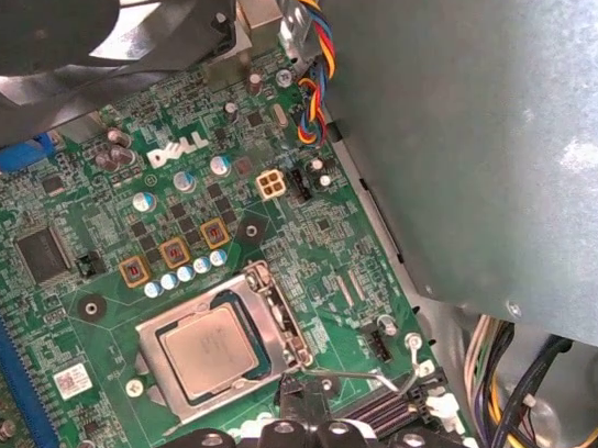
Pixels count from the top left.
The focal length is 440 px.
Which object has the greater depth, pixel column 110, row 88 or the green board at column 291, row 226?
the green board at column 291, row 226
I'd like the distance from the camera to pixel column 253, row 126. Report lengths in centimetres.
19.5 cm
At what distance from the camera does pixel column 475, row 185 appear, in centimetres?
12.5 cm
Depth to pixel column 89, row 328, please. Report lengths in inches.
7.1 in
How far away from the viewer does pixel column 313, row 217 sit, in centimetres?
19.8 cm
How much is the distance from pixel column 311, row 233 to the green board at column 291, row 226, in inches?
0.4 in
